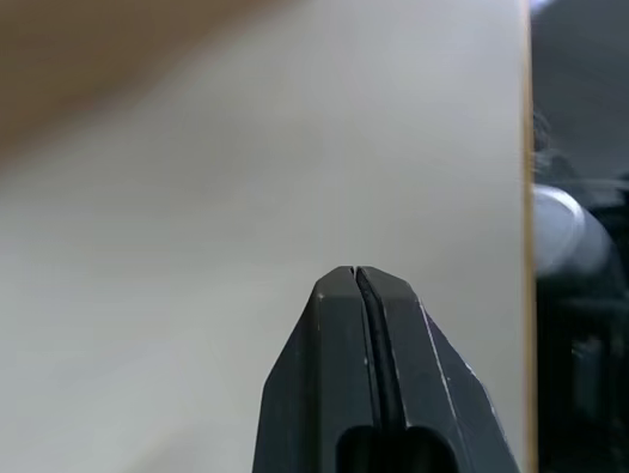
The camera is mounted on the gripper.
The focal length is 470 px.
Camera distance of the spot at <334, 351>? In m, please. Approx. 0.057 m.
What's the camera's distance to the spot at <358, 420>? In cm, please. Approx. 5.4 cm.
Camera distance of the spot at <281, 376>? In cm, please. Approx. 6.5 cm.
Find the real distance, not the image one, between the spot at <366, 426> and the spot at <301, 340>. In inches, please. Approx. 0.7 in.
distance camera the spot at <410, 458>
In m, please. Approx. 0.056 m.
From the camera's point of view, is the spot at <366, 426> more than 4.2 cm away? Yes.
